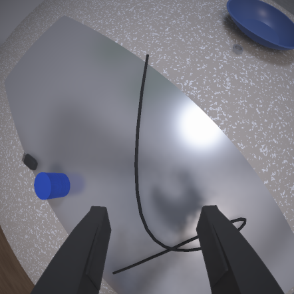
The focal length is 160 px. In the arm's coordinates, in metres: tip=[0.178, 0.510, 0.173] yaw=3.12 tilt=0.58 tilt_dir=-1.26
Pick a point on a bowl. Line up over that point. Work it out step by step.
Bowl: at (260, 27)
Where the gripper would land: (167, 198)
Error right in the picture ≈ 0.153 m
Error up in the picture ≈ 0.234 m
Picture right, in the arm's axes = (cos(yaw), sin(yaw)) = (cos(3.12), sin(3.12)) = (-1.000, 0.022)
Picture up, in the arm's axes = (-sin(yaw), cos(yaw)) = (-0.022, -1.000)
Move = error right × picture right + error up × picture up = 0.153 × (-1.000, 0.022) + 0.234 × (-0.022, -1.000) = (-0.158, -0.231) m
Goal = tip + move = (0.178, 0.510) + (-0.158, -0.231) = (0.020, 0.279) m
Length of the move = √((-0.158)² + (-0.231)²) = 0.280 m
Lined up to begin with (within 0.02 m)? 0.280 ≥ 0.02, so no
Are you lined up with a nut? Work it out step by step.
Nut: at (237, 48)
Where the gripper would land: (167, 198)
Error right in the picture ≈ 0.098 m
Error up in the picture ≈ 0.180 m
Picture right, in the arm's axes = (cos(yaw), sin(yaw)) = (cos(3.12), sin(3.12)) = (-1.000, 0.022)
Picture up, in the arm's axes = (-sin(yaw), cos(yaw)) = (-0.022, -1.000)
Move = error right × picture right + error up × picture up = 0.098 × (-1.000, 0.022) + 0.180 × (-0.022, -1.000) = (-0.102, -0.178) m
Goal = tip + move = (0.178, 0.510) + (-0.102, -0.178) = (0.076, 0.332) m
Length of the move = √((-0.102)² + (-0.178)²) = 0.205 m
Lined up (within 0.02 m)? 0.205 ≥ 0.02, so no
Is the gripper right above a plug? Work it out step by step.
Plug: at (29, 161)
Where the gripper would land: (167, 198)
Error right in the picture ≈ -0.190 m
Error up in the picture ≈ 0.041 m
Picture right, in the arm's axes = (cos(yaw), sin(yaw)) = (cos(3.12), sin(3.12)) = (-1.000, 0.022)
Picture up, in the arm's axes = (-sin(yaw), cos(yaw)) = (-0.022, -1.000)
Move = error right × picture right + error up × picture up = -0.190 × (-1.000, 0.022) + 0.041 × (-0.022, -1.000) = (0.189, -0.045) m
Goal = tip + move = (0.178, 0.510) + (0.189, -0.045) = (0.367, 0.465) m
Length of the move = √(0.189² + (-0.045)²) = 0.194 m
Lined up (within 0.02 m)? 0.194 ≥ 0.02, so no
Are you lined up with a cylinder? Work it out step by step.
Cylinder: at (51, 186)
Where the gripper would land: (167, 198)
Error right in the picture ≈ -0.116 m
Error up in the picture ≈ 0.011 m
Picture right, in the arm's axes = (cos(yaw), sin(yaw)) = (cos(3.12), sin(3.12)) = (-1.000, 0.022)
Picture up, in the arm's axes = (-sin(yaw), cos(yaw)) = (-0.022, -1.000)
Move = error right × picture right + error up × picture up = -0.116 × (-1.000, 0.022) + 0.011 × (-0.022, -1.000) = (0.116, -0.014) m
Goal = tip + move = (0.178, 0.510) + (0.116, -0.014) = (0.294, 0.496) m
Length of the move = √(0.116² + (-0.014)²) = 0.117 m
Lined up (within 0.02 m)? 0.117 ≥ 0.02, so no
